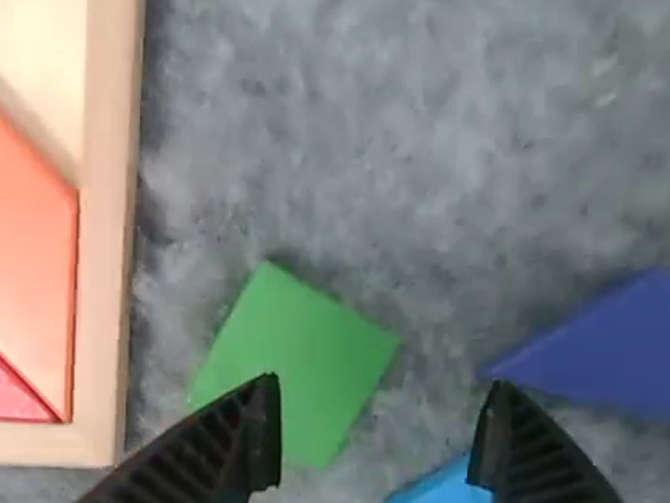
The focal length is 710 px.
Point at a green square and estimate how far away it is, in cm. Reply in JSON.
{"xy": [293, 360], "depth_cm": 15.6}
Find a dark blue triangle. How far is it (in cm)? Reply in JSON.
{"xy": [631, 354], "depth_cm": 15.7}
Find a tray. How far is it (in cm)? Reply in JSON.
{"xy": [114, 212], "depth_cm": 15.0}
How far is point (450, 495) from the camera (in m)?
0.16
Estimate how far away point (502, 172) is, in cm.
16.2
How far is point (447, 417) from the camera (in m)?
0.17
